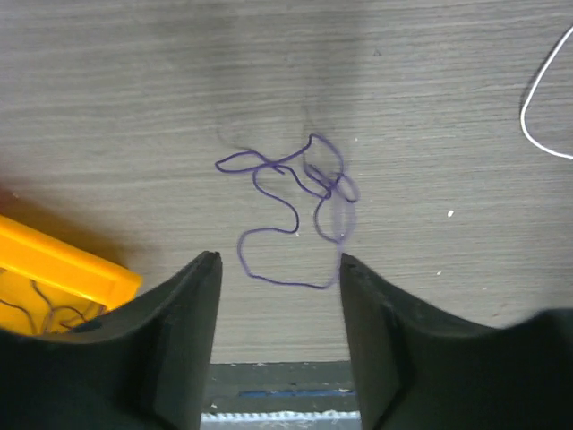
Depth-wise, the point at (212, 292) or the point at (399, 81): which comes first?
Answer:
point at (212, 292)
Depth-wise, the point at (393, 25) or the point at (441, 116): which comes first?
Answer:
point at (393, 25)
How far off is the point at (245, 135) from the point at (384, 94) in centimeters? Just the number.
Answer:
8.8
